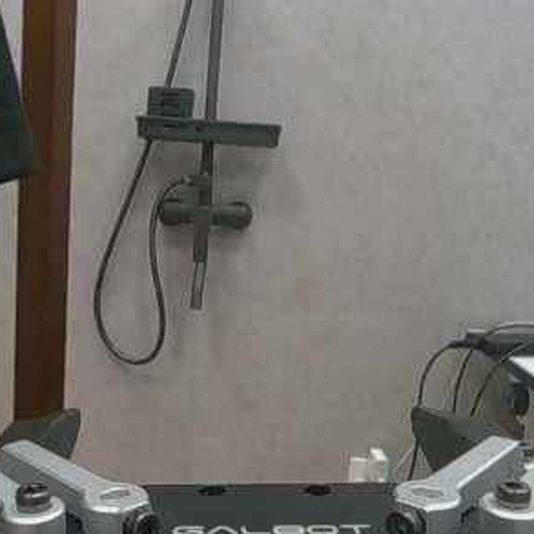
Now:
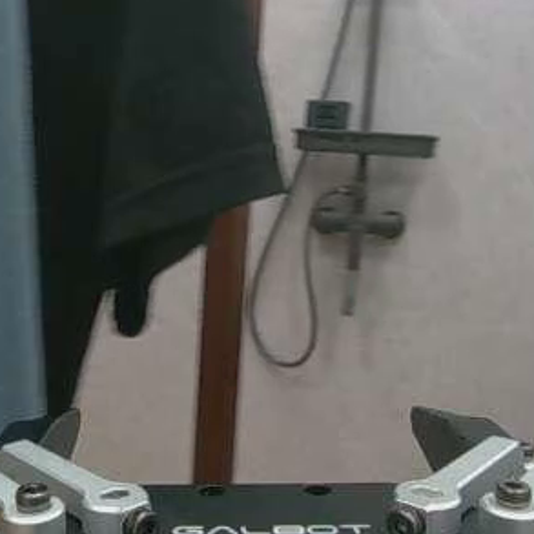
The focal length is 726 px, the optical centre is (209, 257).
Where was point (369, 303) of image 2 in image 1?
[217, 295]
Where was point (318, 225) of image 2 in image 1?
[163, 216]
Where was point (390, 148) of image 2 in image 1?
[236, 137]
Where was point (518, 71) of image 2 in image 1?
[357, 62]
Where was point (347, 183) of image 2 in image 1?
[192, 173]
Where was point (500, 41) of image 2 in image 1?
[339, 31]
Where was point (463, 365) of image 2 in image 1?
[311, 354]
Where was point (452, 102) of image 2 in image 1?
[295, 92]
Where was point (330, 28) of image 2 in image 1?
[173, 13]
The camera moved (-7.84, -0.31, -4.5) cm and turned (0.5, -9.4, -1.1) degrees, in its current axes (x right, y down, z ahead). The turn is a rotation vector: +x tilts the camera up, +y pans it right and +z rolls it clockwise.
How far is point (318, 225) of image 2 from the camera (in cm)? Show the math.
Match in image 1: (163, 216)
Lens distortion: small
Without the rotation = (163, 216) rotated by (-0.5, 9.4, 1.1) degrees = (283, 223)
Shift in x = 283 - 318 = -35 px
Pixels from centre = 283 - 209 = 74 px
Depth = (focal length * move right - pixels from centre * move ahead) / shift = (726 * (-7.84) - 74 * (-4.5)) / (-35) = (-5691.84 - (-333)) / (-35) = -5358.84 / (-35) = 153.1 cm
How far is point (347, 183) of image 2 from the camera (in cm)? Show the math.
Match in image 1: (192, 173)
Lens distortion: small
Without the rotation = (192, 173) rotated by (-0.5, 9.4, 1.1) degrees = (313, 179)
Shift in x = 313 - 347 = -34 px
Pixels from centre = 313 - 209 = 104 px
Depth = (focal length * move right - pixels from centre * move ahead) / shift = (726 * (-7.84) - 104 * (-4.5)) / (-34) = (-5691.84 - (-468)) / (-34) = -5223.84 / (-34) = 153.6 cm
